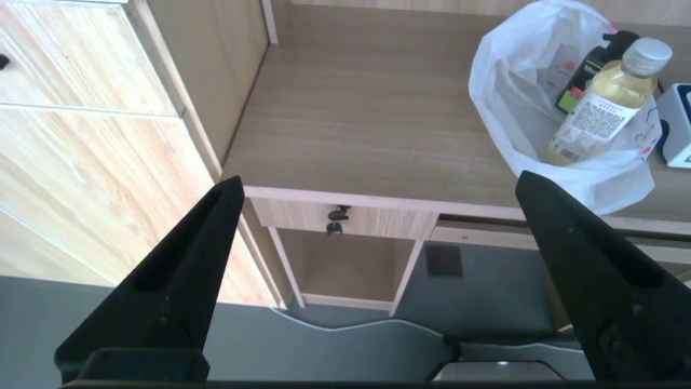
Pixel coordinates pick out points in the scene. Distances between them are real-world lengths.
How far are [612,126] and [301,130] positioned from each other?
40.7 centimetres

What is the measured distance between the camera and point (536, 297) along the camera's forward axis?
1125mm

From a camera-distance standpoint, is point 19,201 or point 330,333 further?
point 330,333

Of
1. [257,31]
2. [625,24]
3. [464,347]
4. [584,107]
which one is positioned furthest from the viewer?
[464,347]

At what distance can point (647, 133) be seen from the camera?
1.502ft

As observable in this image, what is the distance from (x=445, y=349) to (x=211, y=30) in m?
0.978

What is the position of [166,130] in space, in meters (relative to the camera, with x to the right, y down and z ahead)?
(-0.208, -0.086, 0.427)

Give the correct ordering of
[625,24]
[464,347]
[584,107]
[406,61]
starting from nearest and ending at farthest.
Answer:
[584,107]
[406,61]
[625,24]
[464,347]

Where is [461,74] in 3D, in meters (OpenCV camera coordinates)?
(0.208, -0.225, 0.630)

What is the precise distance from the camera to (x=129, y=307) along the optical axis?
0.076m

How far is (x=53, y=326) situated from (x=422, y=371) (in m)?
1.091

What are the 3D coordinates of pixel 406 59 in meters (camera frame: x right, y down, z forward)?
(0.115, -0.256, 0.648)

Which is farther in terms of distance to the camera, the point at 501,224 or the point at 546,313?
the point at 546,313

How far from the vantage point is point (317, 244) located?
1097 millimetres

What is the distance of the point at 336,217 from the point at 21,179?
49.6 cm

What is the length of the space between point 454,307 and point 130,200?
3.013 feet

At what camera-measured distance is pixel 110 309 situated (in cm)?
7.5

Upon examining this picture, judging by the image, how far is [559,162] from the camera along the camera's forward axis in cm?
50.3

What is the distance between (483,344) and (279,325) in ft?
1.957

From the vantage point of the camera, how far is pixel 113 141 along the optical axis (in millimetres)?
454

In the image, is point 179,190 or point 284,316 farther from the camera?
point 284,316

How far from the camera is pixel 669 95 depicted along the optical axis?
516 mm

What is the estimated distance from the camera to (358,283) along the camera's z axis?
3.381ft
